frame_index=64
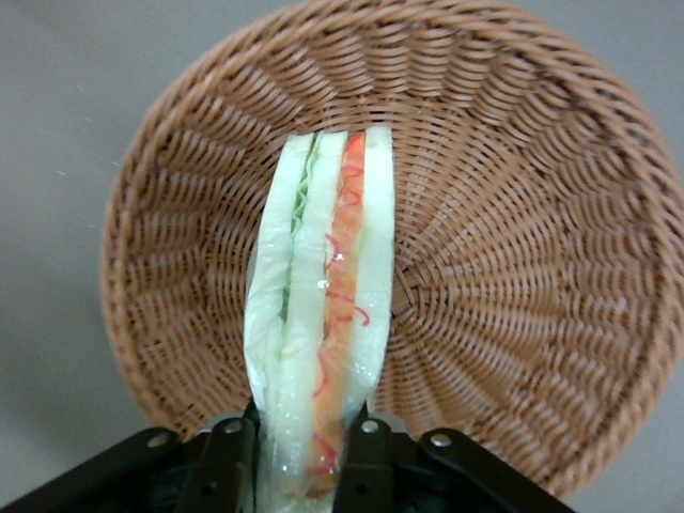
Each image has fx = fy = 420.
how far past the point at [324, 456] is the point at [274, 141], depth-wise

10.5cm

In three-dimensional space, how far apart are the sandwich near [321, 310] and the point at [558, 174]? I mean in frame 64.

15.7cm

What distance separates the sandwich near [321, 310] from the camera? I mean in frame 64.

14.3cm

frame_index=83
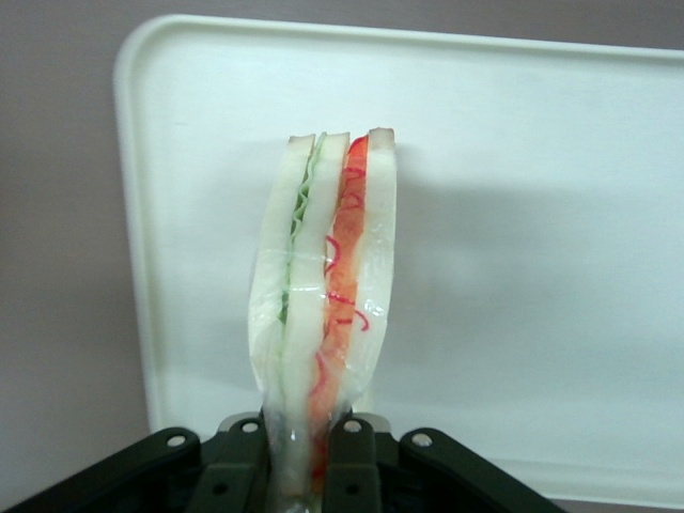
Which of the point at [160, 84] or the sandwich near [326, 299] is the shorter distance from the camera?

The sandwich near [326, 299]

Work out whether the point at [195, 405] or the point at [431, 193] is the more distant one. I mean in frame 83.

The point at [195, 405]

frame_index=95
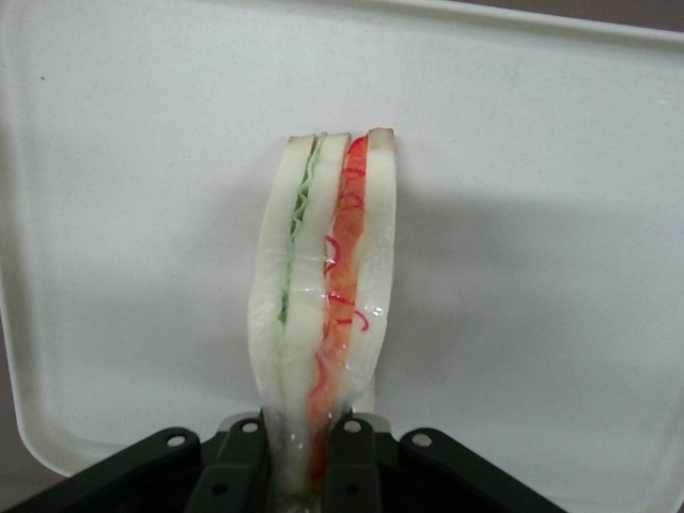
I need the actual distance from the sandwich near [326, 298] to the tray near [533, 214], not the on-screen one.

12.1cm

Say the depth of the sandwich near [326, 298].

12.9cm

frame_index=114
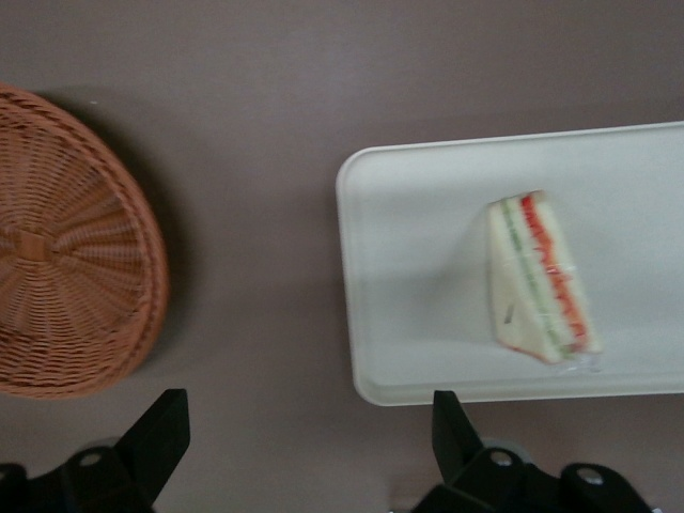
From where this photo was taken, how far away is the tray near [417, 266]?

39.7cm

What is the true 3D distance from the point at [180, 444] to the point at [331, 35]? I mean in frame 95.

16.3cm

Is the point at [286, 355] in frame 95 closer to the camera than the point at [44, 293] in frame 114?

Yes

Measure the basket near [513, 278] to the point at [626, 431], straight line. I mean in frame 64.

9.5cm

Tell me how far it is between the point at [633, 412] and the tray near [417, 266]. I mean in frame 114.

28.4cm

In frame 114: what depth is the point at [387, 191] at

37.7cm

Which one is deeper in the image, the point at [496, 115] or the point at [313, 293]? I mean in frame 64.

The point at [496, 115]

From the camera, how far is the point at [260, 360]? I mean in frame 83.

12.3cm

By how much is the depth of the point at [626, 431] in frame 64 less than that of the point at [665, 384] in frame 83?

4.1cm

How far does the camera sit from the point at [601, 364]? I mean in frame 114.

42.0cm

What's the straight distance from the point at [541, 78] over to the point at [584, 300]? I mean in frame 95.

11.0cm

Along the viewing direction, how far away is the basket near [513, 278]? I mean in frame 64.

23.9cm

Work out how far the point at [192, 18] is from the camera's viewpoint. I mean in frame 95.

17.5cm

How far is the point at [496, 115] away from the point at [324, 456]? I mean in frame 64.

18.3cm

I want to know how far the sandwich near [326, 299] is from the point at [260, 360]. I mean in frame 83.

2.7cm

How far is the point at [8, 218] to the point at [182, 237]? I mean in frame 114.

16.1cm

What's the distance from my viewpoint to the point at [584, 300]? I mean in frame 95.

20.9cm

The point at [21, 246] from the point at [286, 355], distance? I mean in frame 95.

17.3cm

